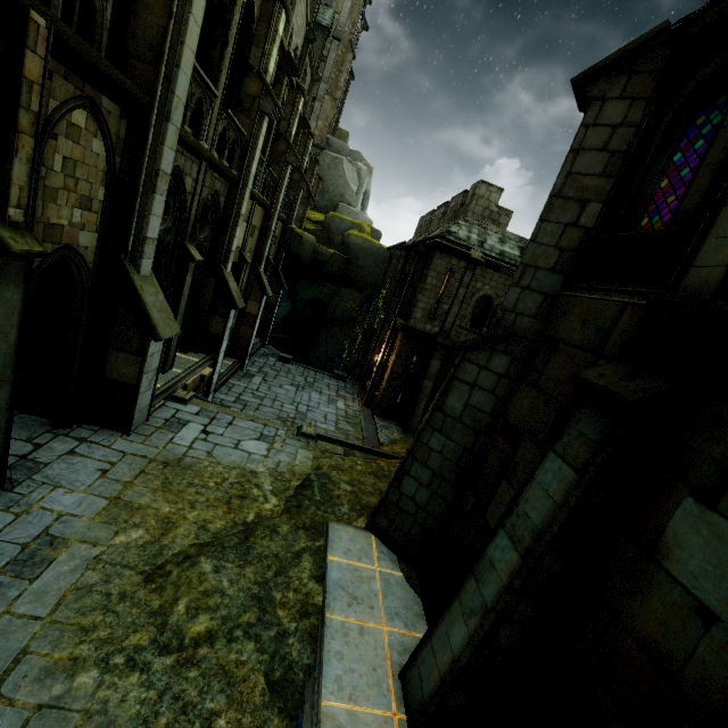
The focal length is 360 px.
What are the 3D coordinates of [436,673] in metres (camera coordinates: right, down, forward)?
(0.85, 3.65, 4.28)

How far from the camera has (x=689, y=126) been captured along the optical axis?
14.9ft

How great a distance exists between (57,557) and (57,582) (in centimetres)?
43

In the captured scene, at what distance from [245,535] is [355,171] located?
4010 centimetres

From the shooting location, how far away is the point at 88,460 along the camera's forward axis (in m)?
7.12

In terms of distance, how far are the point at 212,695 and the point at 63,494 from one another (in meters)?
4.18

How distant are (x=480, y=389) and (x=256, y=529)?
479 centimetres

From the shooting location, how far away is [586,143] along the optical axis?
17.5 feet

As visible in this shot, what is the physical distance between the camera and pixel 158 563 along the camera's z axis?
5.58 meters

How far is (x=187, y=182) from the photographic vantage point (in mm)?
9422

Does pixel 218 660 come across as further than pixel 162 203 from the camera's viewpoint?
No

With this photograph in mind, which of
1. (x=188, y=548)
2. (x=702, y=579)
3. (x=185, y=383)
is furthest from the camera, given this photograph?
(x=185, y=383)

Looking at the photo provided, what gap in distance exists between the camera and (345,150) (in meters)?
37.3

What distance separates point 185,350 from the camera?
13.4 m

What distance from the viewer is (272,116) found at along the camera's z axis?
12.4 meters

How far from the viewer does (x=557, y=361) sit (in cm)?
501

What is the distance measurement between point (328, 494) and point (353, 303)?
2276cm

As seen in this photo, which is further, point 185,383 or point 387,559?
point 185,383

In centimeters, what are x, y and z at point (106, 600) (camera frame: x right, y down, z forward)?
(-343, 314, 484)

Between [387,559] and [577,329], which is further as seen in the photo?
[387,559]

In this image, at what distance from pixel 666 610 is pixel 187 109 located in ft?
37.4

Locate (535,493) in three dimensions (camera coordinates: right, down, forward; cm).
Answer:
(189, 143, 402)

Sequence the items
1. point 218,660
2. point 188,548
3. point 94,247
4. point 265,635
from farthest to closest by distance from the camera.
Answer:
point 94,247, point 188,548, point 265,635, point 218,660
